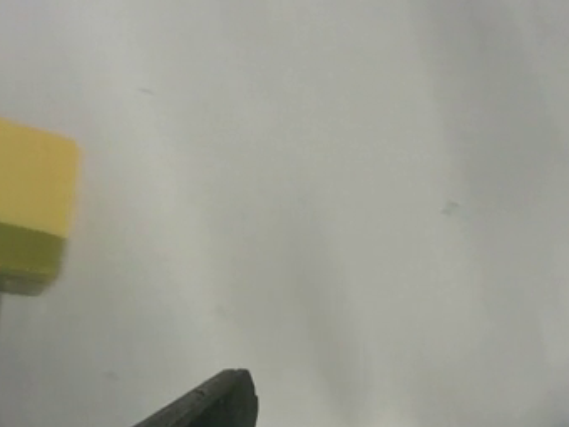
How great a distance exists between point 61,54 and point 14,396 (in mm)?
115

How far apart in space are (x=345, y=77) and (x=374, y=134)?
0.027 metres

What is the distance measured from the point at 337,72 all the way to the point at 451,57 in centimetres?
7.1

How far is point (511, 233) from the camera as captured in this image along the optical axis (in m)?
0.345

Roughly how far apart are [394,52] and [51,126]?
15.7 centimetres

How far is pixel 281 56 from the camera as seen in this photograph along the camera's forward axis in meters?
0.314

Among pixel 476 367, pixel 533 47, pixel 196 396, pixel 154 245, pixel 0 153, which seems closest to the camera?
pixel 196 396

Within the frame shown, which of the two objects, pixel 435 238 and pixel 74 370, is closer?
pixel 74 370

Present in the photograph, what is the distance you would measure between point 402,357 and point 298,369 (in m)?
0.049

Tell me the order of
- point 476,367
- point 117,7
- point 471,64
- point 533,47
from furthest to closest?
point 533,47, point 471,64, point 476,367, point 117,7

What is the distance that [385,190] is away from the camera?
31.8cm

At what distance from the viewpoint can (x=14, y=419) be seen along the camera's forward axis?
0.229 m

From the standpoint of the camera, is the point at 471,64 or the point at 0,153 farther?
the point at 471,64

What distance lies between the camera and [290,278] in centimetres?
28.4

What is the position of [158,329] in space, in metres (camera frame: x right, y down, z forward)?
(-0.041, 0.040, 0.256)

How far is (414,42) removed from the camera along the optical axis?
0.352 metres

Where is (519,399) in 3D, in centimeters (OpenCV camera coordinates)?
(10.9, 8.6, 31.7)

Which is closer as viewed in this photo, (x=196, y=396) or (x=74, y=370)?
(x=196, y=396)

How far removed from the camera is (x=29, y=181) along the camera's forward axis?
227 millimetres

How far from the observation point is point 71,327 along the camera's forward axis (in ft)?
0.803

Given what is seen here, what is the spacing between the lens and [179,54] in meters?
0.292

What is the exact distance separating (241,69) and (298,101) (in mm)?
26

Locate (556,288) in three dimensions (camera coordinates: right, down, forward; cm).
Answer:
(13.8, 3.7, 35.0)
